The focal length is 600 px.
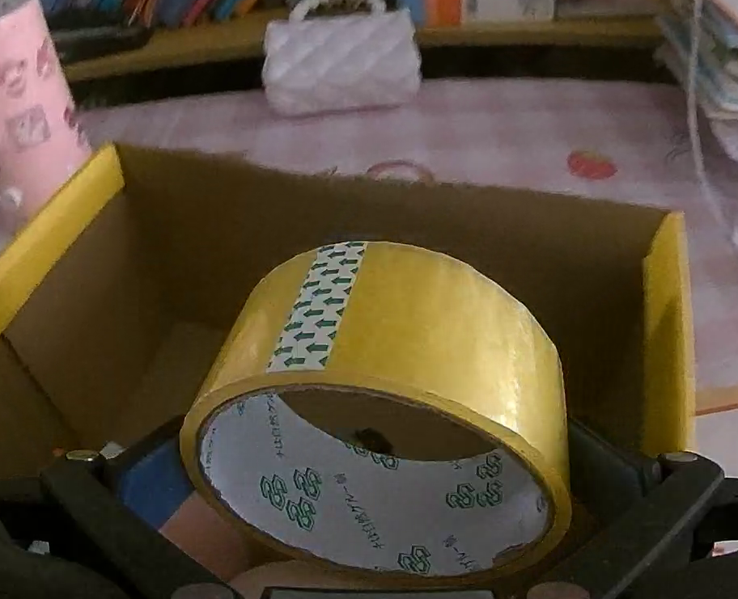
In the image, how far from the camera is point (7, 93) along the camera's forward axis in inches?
12.80

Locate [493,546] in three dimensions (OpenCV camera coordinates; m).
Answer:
(0.026, 0.052, 0.118)

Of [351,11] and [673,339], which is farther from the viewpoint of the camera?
[351,11]

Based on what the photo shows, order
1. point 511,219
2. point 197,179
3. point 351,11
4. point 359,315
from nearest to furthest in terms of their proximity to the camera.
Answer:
1. point 359,315
2. point 511,219
3. point 197,179
4. point 351,11

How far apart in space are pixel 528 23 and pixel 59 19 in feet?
1.581

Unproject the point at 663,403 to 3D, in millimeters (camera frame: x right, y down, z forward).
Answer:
(81, 29, 150)

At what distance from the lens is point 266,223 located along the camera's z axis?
0.250 metres

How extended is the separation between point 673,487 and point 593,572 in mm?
25

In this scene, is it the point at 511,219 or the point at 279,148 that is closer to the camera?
the point at 511,219

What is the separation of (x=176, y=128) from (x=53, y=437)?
325 mm

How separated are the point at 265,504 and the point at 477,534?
46mm

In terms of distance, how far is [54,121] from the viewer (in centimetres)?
36.4

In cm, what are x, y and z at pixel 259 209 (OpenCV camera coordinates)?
(-4.5, -3.7, 24.5)

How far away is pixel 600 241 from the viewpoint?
0.674 feet

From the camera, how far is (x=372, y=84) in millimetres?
453

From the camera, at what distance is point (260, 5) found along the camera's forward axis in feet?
1.840

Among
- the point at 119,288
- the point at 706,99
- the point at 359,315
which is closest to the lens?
the point at 359,315

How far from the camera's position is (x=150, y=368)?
311mm

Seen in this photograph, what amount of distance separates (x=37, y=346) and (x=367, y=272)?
0.603ft

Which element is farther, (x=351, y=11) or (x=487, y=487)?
(x=351, y=11)

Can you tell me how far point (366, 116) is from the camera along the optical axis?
0.473 metres

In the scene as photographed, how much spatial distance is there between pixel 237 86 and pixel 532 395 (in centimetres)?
52.7

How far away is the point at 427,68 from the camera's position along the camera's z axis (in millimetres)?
531
